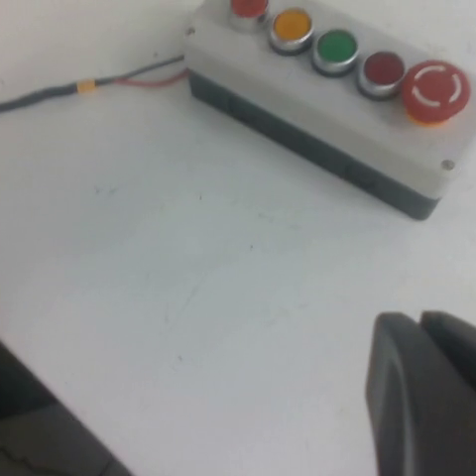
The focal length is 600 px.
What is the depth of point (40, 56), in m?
0.497
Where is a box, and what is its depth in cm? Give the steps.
Location: (340, 110)
Edges: (296, 152), (366, 24)
Apparent size = √((366 - 296)² + (152 - 24)²) = 146 px
Real size ≈ 9.4 cm
Distance = focal length · real size / apparent size = 600 · 9.4 / 146 = 38.6 cm
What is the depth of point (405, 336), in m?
0.095
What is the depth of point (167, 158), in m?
0.450
